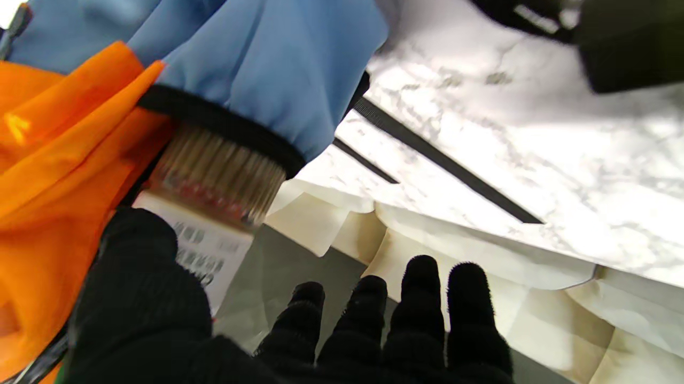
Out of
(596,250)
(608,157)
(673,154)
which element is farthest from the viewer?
(596,250)

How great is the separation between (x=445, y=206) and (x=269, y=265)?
1.835ft

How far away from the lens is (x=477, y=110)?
184mm

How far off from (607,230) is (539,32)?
0.692 ft

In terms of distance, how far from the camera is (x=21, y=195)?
0.348ft

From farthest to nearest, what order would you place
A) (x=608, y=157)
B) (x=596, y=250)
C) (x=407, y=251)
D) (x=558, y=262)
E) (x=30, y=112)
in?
(x=407, y=251) → (x=558, y=262) → (x=596, y=250) → (x=608, y=157) → (x=30, y=112)

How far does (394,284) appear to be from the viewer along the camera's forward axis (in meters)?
0.648

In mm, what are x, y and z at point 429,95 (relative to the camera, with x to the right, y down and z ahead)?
(62, -72, 193)

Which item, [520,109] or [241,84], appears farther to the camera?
[520,109]

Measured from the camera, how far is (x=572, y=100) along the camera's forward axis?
0.145 metres

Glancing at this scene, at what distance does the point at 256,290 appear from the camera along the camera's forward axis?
2.532 feet

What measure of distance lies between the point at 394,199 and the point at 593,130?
0.994 feet

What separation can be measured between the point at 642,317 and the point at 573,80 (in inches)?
20.09

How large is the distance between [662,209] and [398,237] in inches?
20.59

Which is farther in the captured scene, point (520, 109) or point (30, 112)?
point (520, 109)

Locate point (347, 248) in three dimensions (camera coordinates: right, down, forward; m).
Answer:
(0.029, 0.114, 0.741)

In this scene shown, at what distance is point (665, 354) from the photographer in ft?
1.332

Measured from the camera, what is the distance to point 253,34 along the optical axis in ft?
0.371

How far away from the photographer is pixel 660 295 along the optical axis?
1.398ft

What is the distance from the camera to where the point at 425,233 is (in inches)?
25.59

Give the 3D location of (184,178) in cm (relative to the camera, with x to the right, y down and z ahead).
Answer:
(-6.2, -1.0, 11.8)

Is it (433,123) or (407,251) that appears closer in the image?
(433,123)
